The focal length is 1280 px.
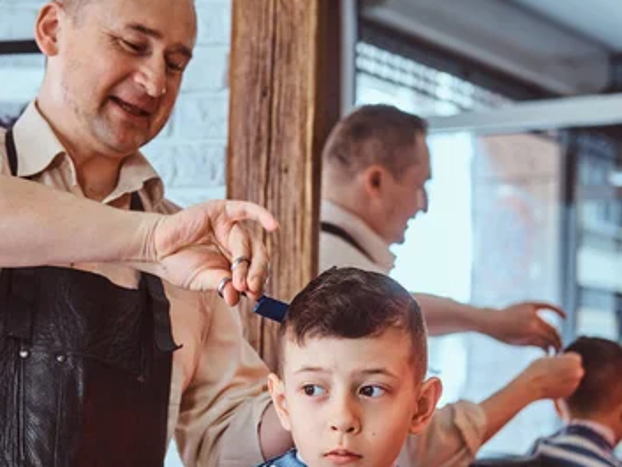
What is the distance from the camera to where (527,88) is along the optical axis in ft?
9.66

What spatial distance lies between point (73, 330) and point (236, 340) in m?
0.34

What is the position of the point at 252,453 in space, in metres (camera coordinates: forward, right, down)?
(1.89, -0.09, 0.33)

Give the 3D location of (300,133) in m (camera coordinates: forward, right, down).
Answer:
(2.30, -0.02, -0.18)

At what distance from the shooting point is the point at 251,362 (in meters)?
2.08

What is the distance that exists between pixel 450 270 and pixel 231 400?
2.57ft

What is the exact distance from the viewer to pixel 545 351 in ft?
8.80

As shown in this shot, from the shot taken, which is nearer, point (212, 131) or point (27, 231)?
point (27, 231)

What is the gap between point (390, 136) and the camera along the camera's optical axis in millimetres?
2644

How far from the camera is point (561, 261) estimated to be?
2933 mm

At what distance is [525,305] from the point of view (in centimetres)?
272

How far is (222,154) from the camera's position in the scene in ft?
7.57

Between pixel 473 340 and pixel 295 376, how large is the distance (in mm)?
1123

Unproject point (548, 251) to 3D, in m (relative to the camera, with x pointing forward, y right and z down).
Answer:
(2.96, 0.54, 0.04)

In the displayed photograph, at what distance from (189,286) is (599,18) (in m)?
1.74

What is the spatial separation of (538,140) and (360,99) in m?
0.58

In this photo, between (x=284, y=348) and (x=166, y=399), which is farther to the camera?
(x=166, y=399)

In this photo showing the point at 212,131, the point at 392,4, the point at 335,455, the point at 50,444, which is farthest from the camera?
the point at 392,4

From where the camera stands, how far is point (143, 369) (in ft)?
6.24

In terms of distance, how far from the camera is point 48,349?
1.82m

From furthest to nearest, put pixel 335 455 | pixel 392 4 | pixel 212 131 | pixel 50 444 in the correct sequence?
pixel 392 4 > pixel 212 131 > pixel 50 444 > pixel 335 455

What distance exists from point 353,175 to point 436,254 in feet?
0.88

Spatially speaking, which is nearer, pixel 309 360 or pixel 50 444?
pixel 309 360
